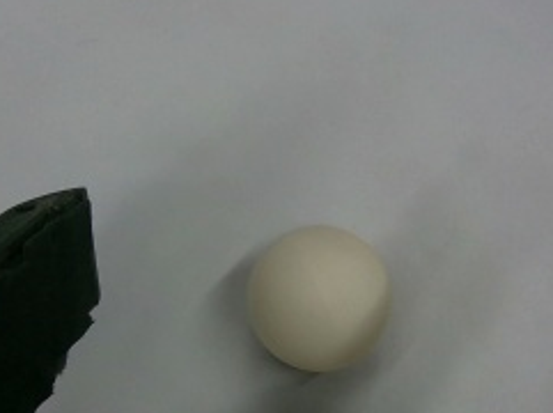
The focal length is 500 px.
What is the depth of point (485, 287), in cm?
16.8
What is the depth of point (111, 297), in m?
0.159
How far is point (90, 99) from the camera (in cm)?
19.0
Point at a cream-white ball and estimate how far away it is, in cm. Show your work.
Location: (320, 281)
Edges: (318, 228), (318, 370)
Size in the image = 370 - 228 = 142 px
Actual size ≈ 3.8 cm
Depth = focal length * actual size / size in the image = 500 * 3.8 / 142 = 13.4 cm
